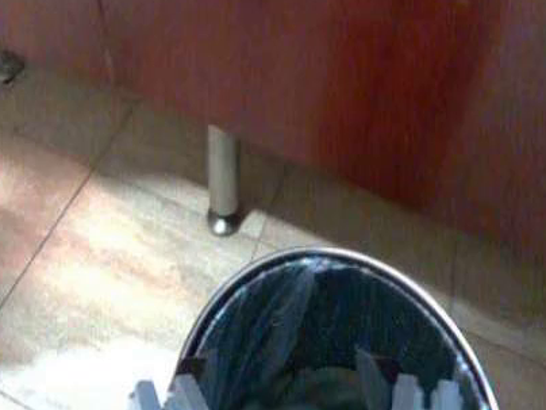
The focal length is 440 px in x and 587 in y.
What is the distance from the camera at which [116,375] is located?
54.7cm

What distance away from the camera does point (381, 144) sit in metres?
0.428

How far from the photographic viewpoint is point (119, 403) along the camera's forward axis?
0.530 meters

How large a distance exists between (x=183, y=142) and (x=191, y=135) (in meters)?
0.019

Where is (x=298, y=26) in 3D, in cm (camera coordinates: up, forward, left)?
(11.5, 38.5, -2.1)

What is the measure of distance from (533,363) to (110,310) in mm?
589

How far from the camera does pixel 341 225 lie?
70.9cm

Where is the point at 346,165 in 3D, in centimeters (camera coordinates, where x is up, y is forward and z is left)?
(3.0, 45.3, -7.4)

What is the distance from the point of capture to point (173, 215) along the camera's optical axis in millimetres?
684

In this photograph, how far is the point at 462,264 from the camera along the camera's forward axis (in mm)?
688

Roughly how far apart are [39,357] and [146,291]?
0.481 feet

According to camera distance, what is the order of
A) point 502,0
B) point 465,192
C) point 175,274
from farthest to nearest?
1. point 175,274
2. point 465,192
3. point 502,0

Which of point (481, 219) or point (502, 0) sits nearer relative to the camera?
point (502, 0)

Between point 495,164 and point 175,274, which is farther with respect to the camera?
point 175,274

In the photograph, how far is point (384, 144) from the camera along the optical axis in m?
0.427

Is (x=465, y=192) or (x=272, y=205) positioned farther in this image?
(x=272, y=205)

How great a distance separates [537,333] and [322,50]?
0.481 meters

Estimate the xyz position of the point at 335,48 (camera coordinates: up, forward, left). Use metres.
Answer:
(0.102, 0.387, -0.054)

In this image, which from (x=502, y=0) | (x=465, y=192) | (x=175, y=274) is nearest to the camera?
(x=502, y=0)

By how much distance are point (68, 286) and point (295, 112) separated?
0.383 meters

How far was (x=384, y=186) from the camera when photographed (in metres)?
0.454

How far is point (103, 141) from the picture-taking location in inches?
29.56

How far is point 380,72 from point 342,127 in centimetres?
5.9
